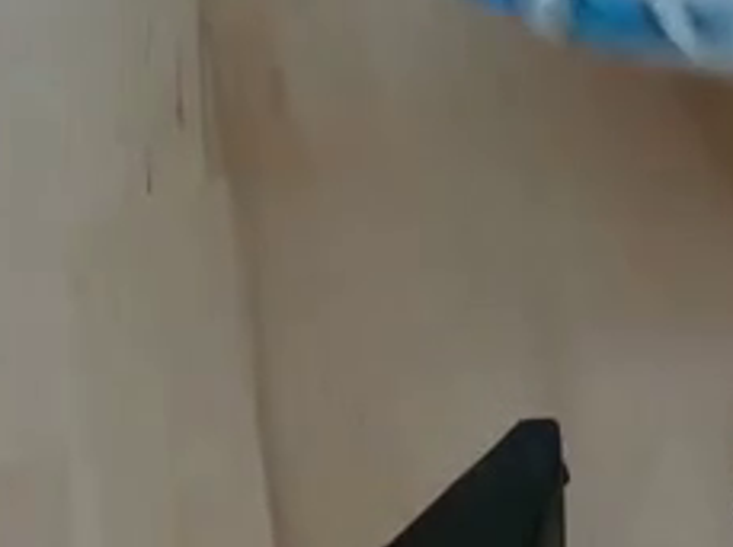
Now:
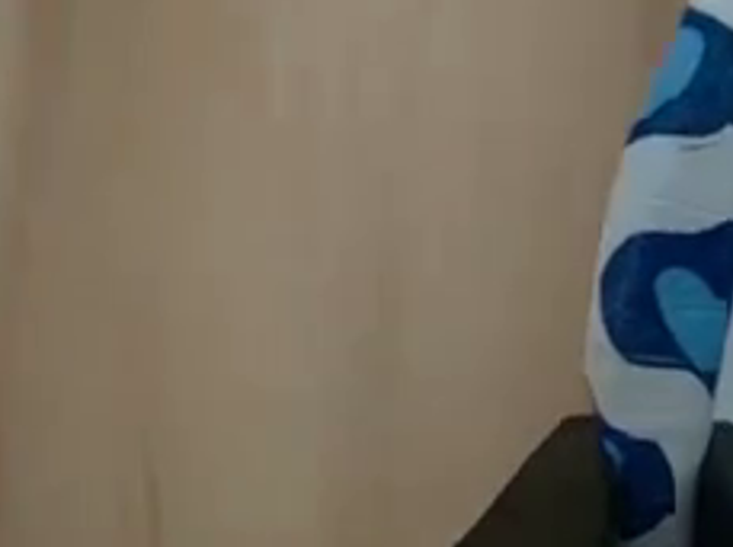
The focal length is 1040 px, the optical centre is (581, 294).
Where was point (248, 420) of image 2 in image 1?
hidden
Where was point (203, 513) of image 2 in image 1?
out of view
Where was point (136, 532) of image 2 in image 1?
out of view
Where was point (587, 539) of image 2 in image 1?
on the gripper
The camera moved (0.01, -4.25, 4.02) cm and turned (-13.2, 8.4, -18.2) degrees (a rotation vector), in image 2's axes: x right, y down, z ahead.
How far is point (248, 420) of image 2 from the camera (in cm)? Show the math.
In image 1: hidden, so can't triangulate
Estimated depth ≈ 19.0 cm
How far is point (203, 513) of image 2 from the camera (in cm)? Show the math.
In image 1: out of view, so can't triangulate
Estimated depth ≈ 18.6 cm
